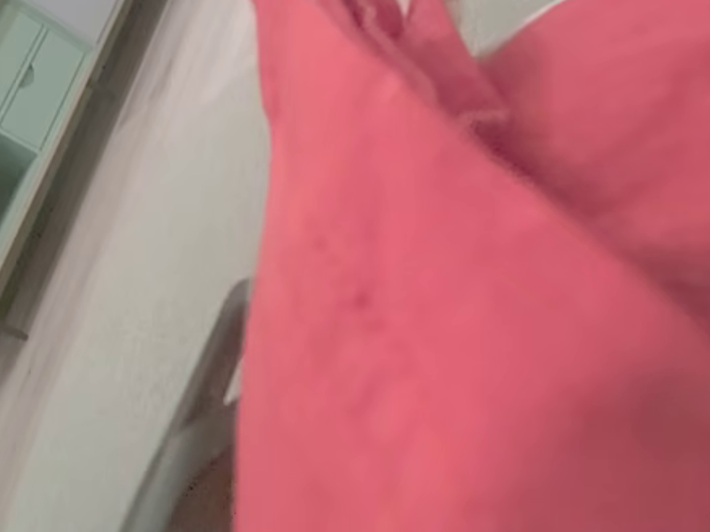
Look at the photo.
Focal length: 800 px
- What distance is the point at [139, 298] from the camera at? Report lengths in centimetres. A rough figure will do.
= 44
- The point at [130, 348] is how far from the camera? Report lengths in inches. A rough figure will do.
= 16
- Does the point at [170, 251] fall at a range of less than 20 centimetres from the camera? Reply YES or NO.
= NO
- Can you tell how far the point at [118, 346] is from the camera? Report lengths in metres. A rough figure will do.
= 0.43
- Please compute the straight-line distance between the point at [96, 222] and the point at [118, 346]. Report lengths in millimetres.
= 1773
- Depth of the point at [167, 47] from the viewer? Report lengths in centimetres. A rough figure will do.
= 240
